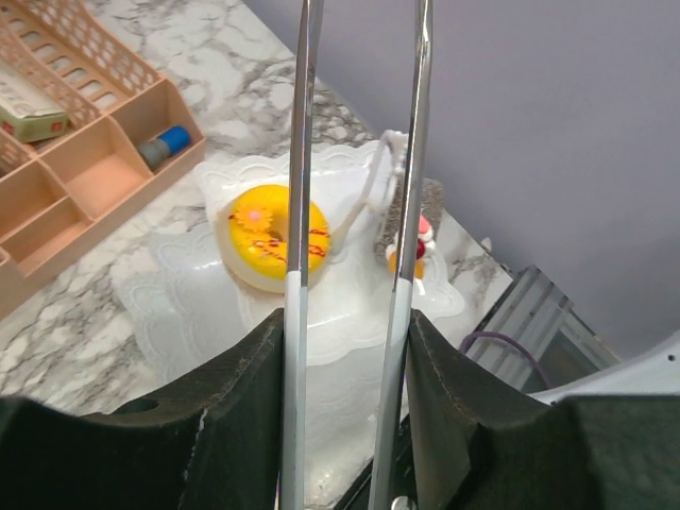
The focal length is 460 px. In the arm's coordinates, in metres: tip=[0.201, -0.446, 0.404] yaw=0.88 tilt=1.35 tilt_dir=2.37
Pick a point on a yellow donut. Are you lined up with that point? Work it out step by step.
Yellow donut: at (252, 222)
Where the gripper would land if lowered vertically: (228, 438)
Offset right in the picture ~ -0.026 m, ignoring height (the point only appears right of the landing spot because of the viewpoint)
Offset up in the picture ~ 0.083 m
Picture right, in the arm's axes = (cos(yaw), sin(yaw)) = (cos(0.88), sin(0.88)) = (0.637, 0.771)
Picture up, in the arm's axes = (-sin(yaw), cos(yaw)) = (-0.771, 0.637)
Move = offset right * picture right + offset up * picture up = -0.026 * (0.637, 0.771) + 0.083 * (-0.771, 0.637) = (-0.081, 0.033) m
Goal = tip + move = (0.201, -0.446) + (-0.081, 0.033) = (0.120, -0.413) m
Distance to move = sqrt((-0.081)**2 + 0.033**2) = 0.087 m
Lined up (within 0.02 m)? 0.087 >= 0.02, so no
